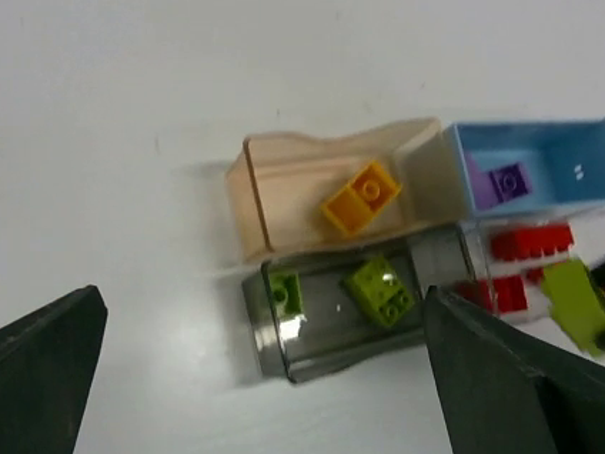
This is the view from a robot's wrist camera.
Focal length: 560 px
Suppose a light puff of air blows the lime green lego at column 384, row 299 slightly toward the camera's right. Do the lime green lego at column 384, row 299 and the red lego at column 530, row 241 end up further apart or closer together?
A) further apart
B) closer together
B) closer together
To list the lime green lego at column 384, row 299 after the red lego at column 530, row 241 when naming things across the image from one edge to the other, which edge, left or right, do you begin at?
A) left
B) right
B) right
